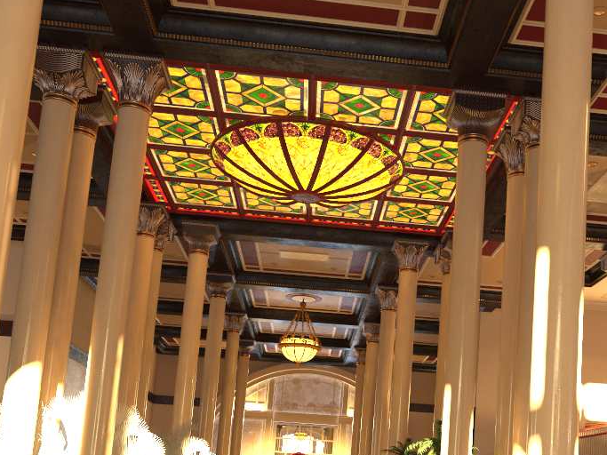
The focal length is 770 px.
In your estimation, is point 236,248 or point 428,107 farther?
point 236,248

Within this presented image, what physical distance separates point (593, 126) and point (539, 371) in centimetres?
604

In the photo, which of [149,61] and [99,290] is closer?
[99,290]

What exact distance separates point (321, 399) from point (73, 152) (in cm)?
2135

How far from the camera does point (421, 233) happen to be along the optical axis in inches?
592

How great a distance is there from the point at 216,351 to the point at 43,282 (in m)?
9.10

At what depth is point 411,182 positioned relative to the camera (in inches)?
507

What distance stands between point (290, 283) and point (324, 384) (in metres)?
12.2

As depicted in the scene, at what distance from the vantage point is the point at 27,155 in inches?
528

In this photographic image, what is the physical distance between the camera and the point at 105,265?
882 cm

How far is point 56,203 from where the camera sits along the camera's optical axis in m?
9.09

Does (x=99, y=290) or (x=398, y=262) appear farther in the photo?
(x=398, y=262)

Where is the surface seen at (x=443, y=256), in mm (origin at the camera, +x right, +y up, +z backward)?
(2640, -522, -14582)

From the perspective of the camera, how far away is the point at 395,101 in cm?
1045

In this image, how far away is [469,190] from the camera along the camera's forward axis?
9.10 meters

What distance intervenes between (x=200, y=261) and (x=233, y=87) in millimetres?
4854

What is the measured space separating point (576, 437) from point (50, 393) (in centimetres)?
643

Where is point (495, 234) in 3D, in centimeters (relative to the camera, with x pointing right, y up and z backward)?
(346, -10, -1396)

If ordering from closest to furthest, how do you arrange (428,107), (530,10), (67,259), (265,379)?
(530,10), (67,259), (428,107), (265,379)

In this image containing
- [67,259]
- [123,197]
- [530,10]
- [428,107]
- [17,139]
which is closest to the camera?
[17,139]

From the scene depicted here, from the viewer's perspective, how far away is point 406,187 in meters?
13.1

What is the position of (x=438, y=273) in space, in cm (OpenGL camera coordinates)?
(310, -102, -1772)

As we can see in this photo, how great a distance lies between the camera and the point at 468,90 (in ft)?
30.6
